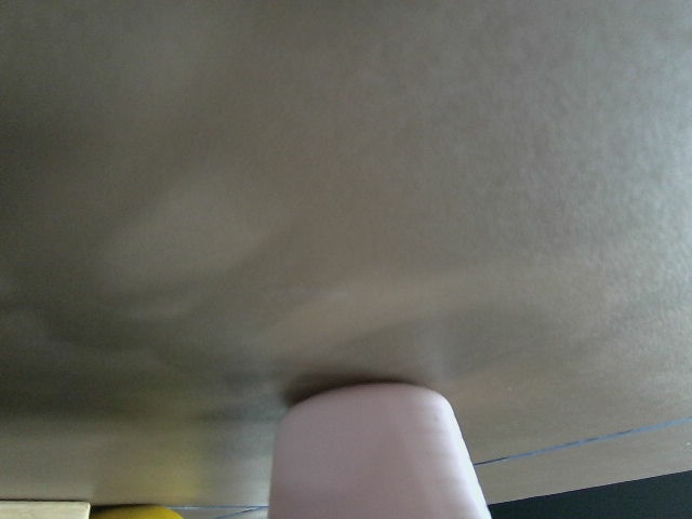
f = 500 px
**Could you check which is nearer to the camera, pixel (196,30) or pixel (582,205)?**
pixel (196,30)

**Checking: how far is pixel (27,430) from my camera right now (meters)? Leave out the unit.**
0.15

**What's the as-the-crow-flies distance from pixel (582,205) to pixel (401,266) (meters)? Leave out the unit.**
0.03

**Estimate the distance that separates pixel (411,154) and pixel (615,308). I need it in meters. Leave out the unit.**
0.08

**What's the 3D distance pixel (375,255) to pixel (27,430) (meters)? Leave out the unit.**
0.14

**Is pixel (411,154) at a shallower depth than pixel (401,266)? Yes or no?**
yes

